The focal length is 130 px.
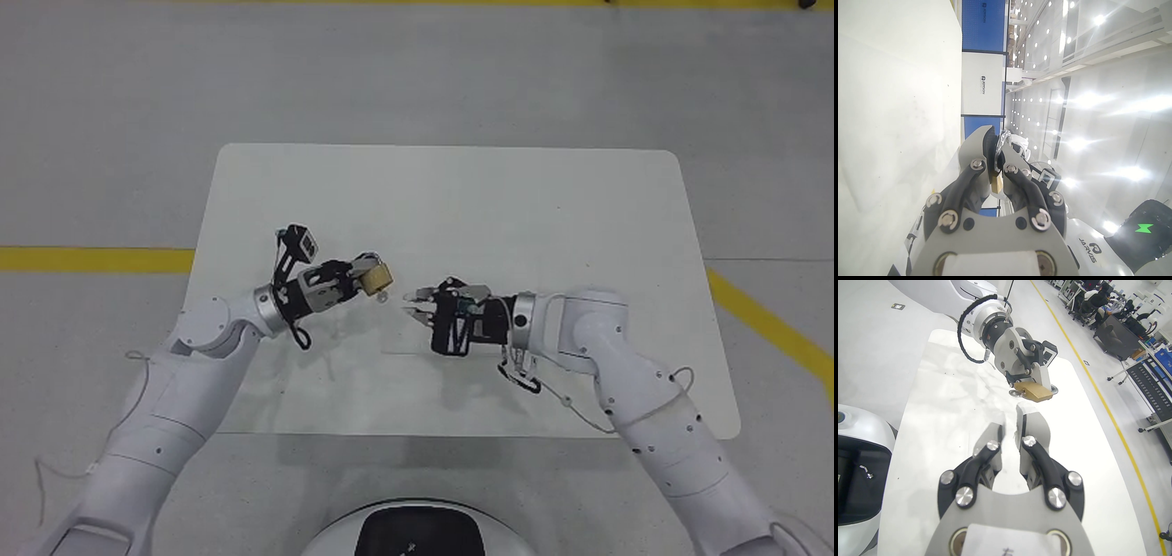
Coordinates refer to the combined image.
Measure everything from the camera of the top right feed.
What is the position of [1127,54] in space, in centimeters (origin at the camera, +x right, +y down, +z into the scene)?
(277.8, -181.2, 243.7)

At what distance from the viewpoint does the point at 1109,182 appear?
9.437 ft

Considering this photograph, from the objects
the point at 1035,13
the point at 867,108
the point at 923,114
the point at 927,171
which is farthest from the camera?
the point at 1035,13

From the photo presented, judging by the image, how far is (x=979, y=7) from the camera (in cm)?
242.7

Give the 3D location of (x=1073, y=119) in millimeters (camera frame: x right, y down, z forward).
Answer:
(2362, -609, 3968)

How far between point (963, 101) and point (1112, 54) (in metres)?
3.586

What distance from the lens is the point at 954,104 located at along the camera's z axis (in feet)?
1.858

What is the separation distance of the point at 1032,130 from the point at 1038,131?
47.8cm

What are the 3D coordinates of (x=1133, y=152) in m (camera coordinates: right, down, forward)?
(2.806, 0.307, 2.437)

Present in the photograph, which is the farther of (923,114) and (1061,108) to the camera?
(1061,108)

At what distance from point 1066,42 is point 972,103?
3.963 metres

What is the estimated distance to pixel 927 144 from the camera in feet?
1.032

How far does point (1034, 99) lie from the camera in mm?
6326

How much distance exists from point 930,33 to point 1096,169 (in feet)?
13.530

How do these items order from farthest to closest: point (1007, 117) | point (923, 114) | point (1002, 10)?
point (1007, 117), point (1002, 10), point (923, 114)

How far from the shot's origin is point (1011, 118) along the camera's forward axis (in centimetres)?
771.2

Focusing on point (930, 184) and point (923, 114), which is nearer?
point (923, 114)

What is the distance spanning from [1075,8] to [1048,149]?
4821 millimetres

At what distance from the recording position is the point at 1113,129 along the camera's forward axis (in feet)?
9.252

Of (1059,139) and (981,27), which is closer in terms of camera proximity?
(981,27)

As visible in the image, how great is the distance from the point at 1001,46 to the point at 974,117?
172.2 cm

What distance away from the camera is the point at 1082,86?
143.81 inches

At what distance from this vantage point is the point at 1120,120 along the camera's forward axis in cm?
267.6
